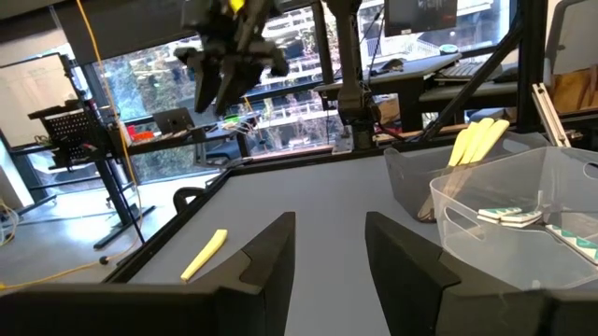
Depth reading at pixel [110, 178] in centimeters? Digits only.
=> 253.8
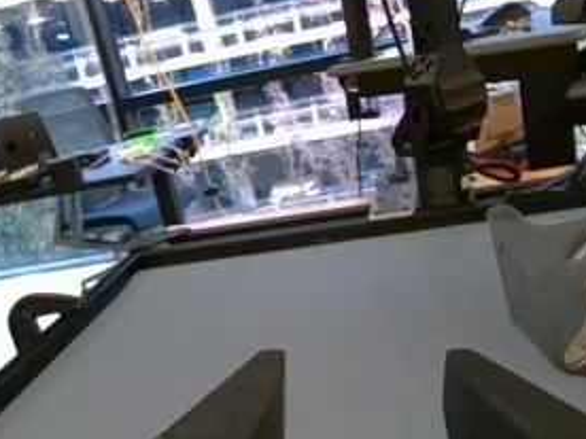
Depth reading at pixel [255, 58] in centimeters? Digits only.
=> 322.2
